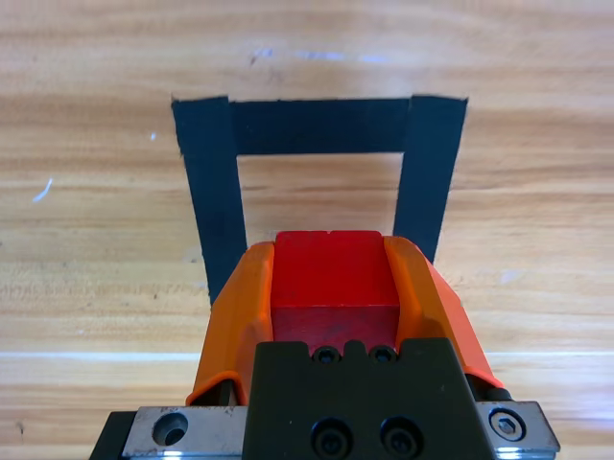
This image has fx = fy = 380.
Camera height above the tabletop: 13.5 centimeters
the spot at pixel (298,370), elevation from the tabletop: 9.0 centimeters
